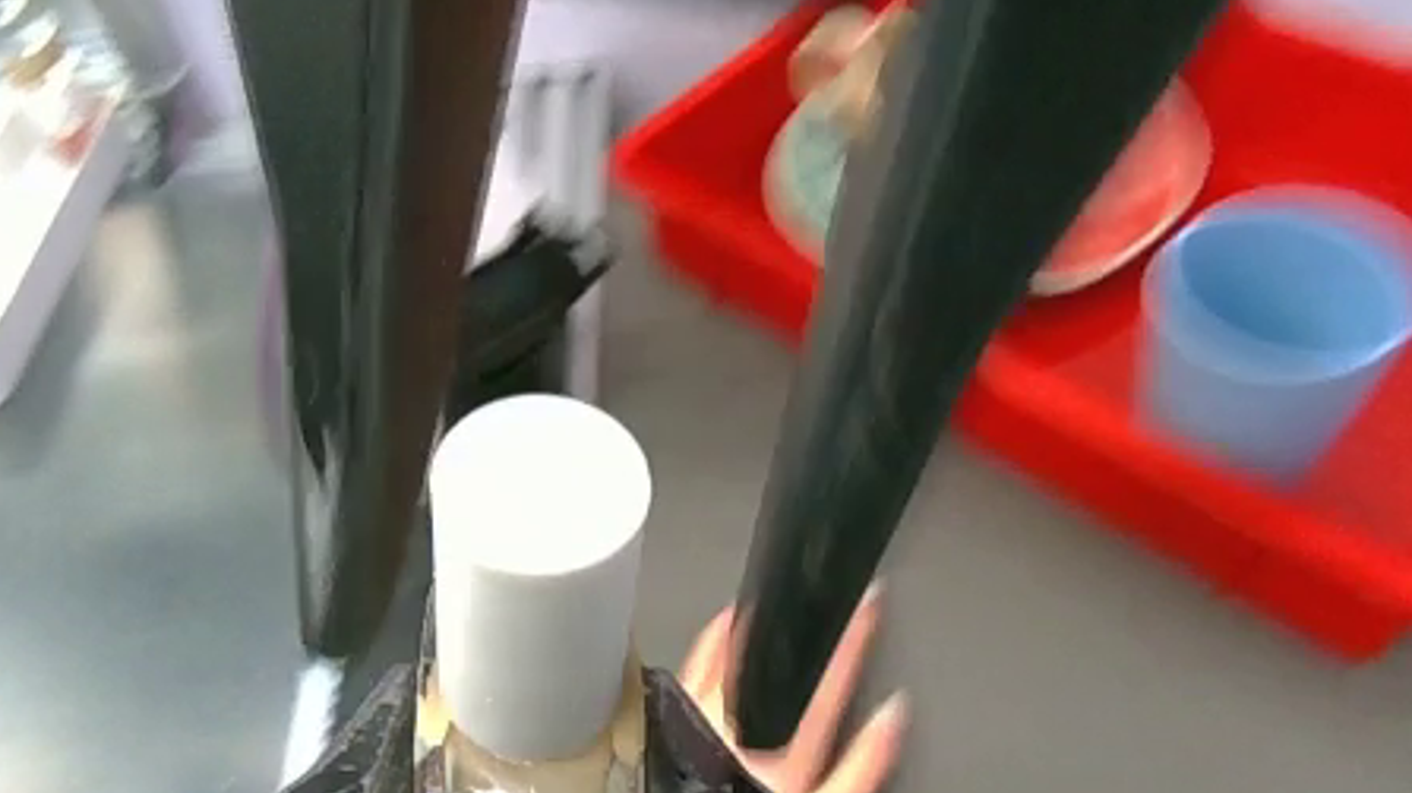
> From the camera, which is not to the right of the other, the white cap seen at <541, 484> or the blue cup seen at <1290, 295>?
The white cap.
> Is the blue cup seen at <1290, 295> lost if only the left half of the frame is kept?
Yes.
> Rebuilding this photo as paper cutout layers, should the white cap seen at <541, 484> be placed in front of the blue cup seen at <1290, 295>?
Yes.
